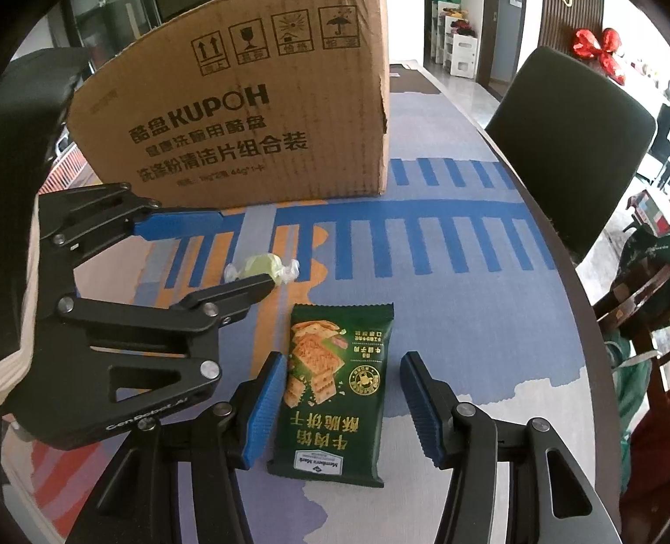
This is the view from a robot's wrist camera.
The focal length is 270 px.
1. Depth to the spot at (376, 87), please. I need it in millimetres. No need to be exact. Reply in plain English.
Seen from the camera, the spot at (376, 87) lies at a depth of 113 millimetres.
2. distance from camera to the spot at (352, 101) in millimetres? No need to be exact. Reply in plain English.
Relative to the camera, the spot at (352, 101) sits at a depth of 121 millimetres.
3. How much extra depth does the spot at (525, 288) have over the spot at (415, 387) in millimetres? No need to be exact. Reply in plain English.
Along the optical axis, the spot at (525, 288) is offset behind the spot at (415, 387) by 42 millimetres.
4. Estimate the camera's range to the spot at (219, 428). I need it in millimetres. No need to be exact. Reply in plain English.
The camera's distance to the spot at (219, 428) comes out to 65 millimetres.
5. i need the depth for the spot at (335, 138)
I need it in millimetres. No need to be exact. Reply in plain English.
The estimated depth of the spot at (335, 138) from the camera is 143 millimetres.
